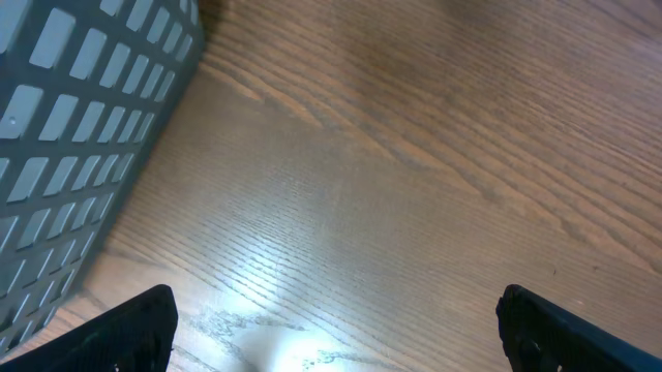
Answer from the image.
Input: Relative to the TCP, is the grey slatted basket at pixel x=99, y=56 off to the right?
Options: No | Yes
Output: No
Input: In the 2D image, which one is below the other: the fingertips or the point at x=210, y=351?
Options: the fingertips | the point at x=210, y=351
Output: the point at x=210, y=351
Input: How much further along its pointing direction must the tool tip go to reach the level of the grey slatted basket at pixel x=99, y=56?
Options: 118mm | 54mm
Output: 118mm
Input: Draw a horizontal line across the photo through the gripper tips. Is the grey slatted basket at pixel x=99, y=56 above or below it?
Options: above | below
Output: above
